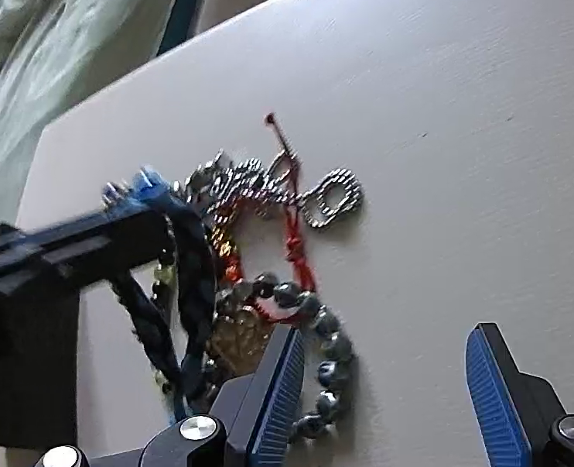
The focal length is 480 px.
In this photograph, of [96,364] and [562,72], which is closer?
[562,72]

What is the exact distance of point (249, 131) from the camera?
0.728ft

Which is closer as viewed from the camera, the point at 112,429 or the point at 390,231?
the point at 390,231

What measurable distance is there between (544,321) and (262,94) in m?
0.165

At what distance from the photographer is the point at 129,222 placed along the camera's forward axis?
0.144 metres

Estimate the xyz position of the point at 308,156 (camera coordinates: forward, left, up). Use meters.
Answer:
(0.195, -0.008, 0.032)

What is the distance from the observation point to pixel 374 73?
0.191 m

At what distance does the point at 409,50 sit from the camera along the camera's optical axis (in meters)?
0.184

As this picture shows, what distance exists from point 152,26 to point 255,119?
16.39 inches

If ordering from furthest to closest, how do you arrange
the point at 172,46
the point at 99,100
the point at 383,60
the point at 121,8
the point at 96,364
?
the point at 172,46 > the point at 121,8 > the point at 99,100 > the point at 96,364 > the point at 383,60

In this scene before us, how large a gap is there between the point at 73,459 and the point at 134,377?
0.143 m

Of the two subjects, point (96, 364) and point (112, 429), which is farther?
point (96, 364)

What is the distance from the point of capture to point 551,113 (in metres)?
0.139

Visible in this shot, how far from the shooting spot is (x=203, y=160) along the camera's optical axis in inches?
9.20

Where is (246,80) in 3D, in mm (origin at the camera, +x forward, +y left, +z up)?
(238, 23, 78)

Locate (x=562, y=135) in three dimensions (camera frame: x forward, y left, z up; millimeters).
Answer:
(134, -89, 32)

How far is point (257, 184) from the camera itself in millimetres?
202

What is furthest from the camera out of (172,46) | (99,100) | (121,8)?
(172,46)

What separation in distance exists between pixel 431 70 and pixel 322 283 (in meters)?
0.093

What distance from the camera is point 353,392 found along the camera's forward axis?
5.89 inches

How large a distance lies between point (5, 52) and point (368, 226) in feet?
2.418

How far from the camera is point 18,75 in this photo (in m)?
0.538

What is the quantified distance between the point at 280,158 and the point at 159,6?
1.571 ft
